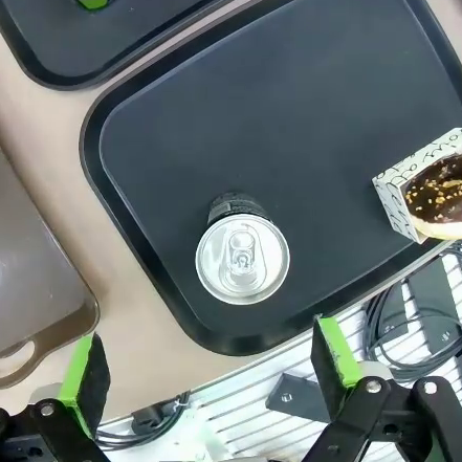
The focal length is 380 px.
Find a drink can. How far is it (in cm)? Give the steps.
Location: (242, 261)
Opposite edges: (202, 237), (288, 265)
Apparent size = √((288 - 202)² + (265 - 237)²) = 90 px
Real size ≈ 5.0 cm
Depth = focal length · real size / apparent size = 380 · 5.0 / 90 = 21.1 cm
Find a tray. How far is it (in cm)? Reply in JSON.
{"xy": [328, 80], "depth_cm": 28.1}
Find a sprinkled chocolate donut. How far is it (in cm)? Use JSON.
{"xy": [461, 185], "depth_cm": 21.4}
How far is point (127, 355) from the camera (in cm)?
35.6
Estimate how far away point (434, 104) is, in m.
0.27
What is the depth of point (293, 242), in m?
0.31
